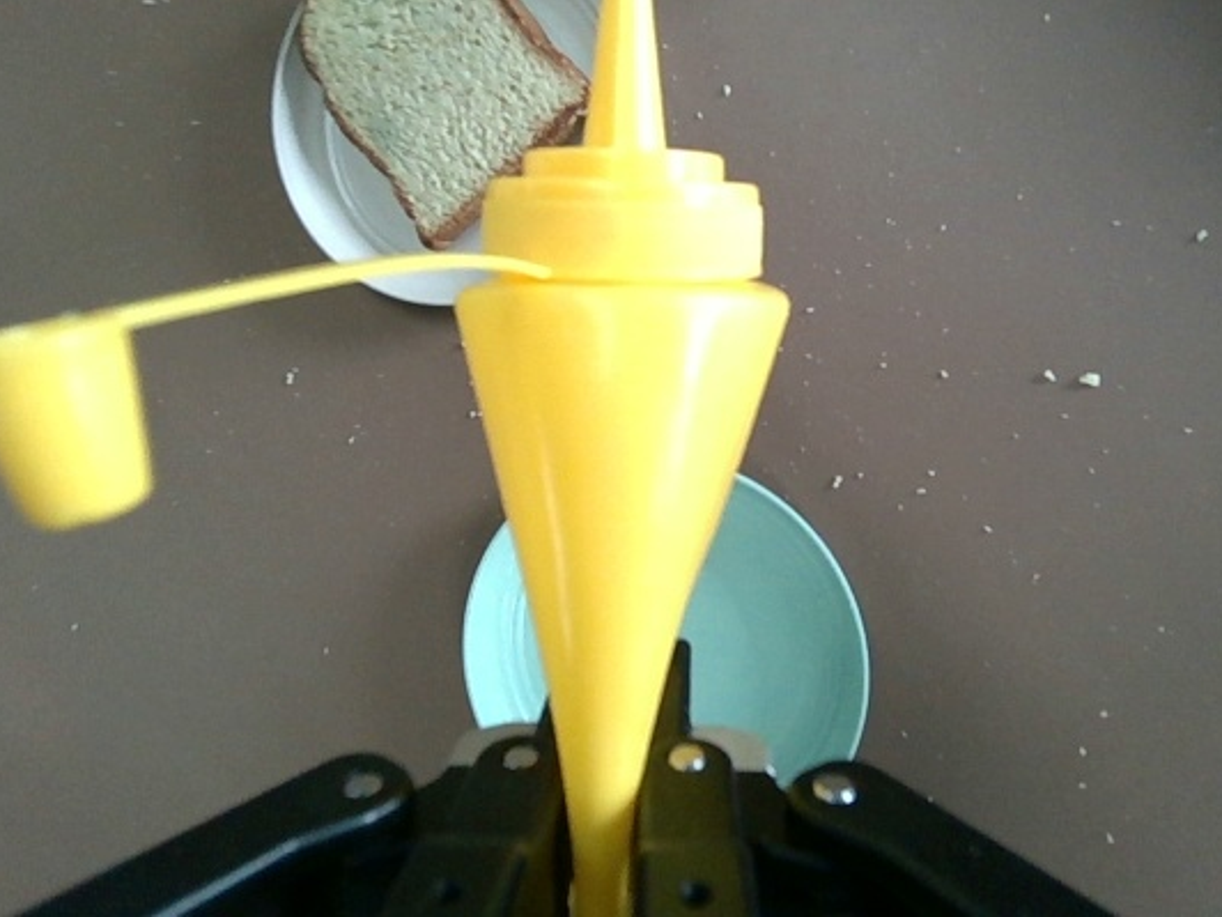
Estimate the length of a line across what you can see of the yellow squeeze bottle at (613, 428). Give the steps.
True size: about 3.5 cm
Edge pixels: (477, 391), (738, 462)
Size in pixels = sqrt((738 - 477)^2 + (462 - 391)^2) = 270 px
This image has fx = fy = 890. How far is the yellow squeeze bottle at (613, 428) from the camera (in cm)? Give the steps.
Distance from the camera = focal length * true size / size in pixels = 890 * 3.5 / 270 = 11.5 cm
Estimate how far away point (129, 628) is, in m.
0.515
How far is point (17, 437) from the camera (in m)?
0.098
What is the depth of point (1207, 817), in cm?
39.1
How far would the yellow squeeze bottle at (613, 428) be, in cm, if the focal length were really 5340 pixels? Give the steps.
Distance from the camera = focal length * true size / size in pixels = 5340 * 3.5 / 270 = 69.2 cm
